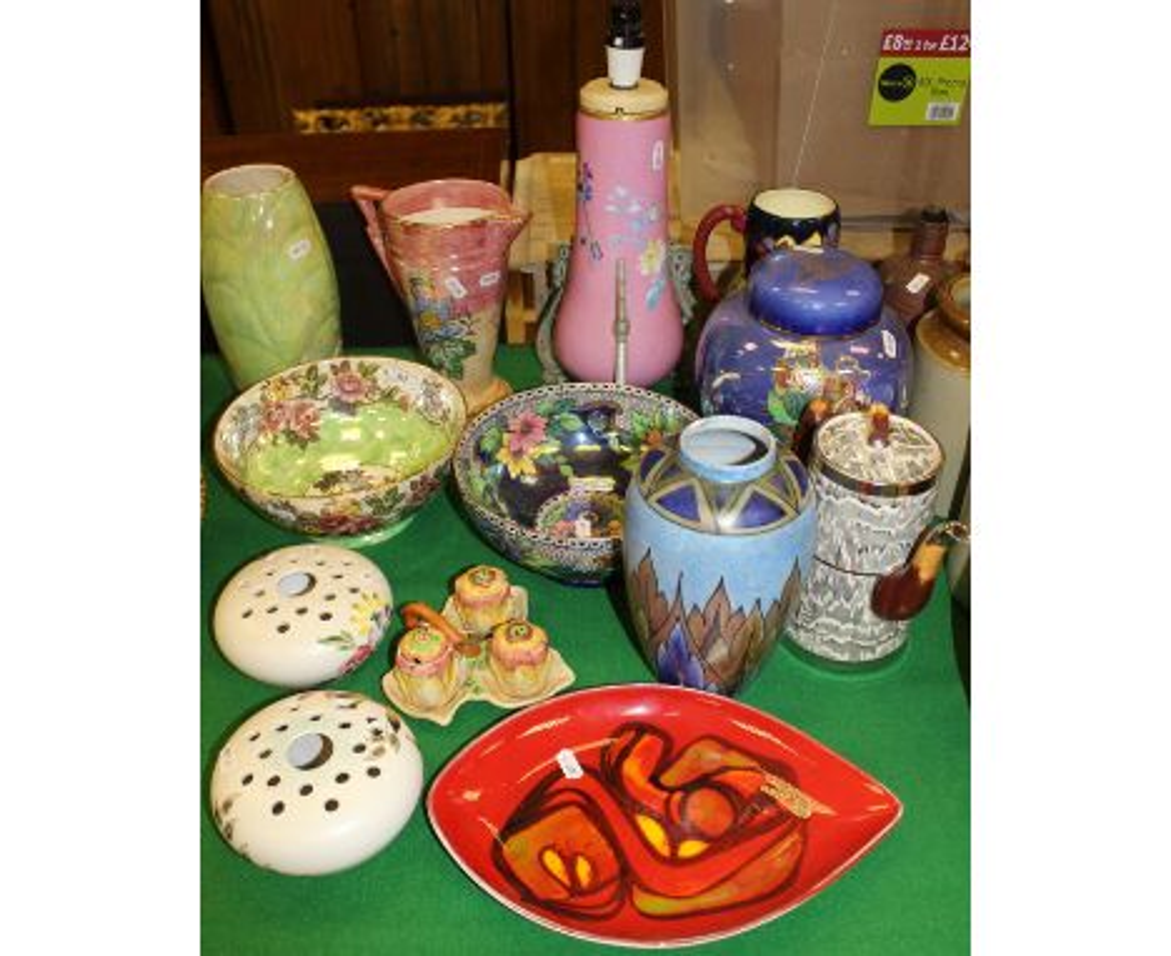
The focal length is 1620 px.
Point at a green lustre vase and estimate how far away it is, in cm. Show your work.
Position in the image: (266, 274)
Endpoints: (246, 166), (283, 369)
Size in pixels = sqrt((283 - 246)^2 + (369 - 166)^2) = 206 px
Real size: about 21.5 cm
Distance = focal length * real size / size in pixels = 1620 * 21.5 / 206 = 169.1 cm
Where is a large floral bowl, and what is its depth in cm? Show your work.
Position in the image: (341, 446)
Endpoints: (216, 461), (461, 429)
Size in pixels = sqrt((461 - 216)^2 + (461 - 429)^2) = 247 px
Real size: about 25.9 cm
Distance = focal length * real size / size in pixels = 1620 * 25.9 / 247 = 169.9 cm
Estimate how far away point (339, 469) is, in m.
1.700
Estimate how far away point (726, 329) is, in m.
1.556
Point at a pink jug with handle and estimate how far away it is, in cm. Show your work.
Position in the image: (449, 271)
Endpoints: (424, 183), (486, 404)
Size in pixels = sqrt((486 - 424)^2 + (404 - 183)^2) = 230 px
Real size: about 24.2 cm
Distance = focal length * real size / size in pixels = 1620 * 24.2 / 230 = 170.5 cm
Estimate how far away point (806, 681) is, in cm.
150.3
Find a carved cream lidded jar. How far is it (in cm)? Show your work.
Position in the image: (869, 536)
Endpoints: (849, 666), (887, 411)
Size in pixels = sqrt((887 - 849)^2 + (666 - 411)^2) = 258 px
Real size: about 22.5 cm
Distance = focal length * real size / size in pixels = 1620 * 22.5 / 258 = 141.3 cm
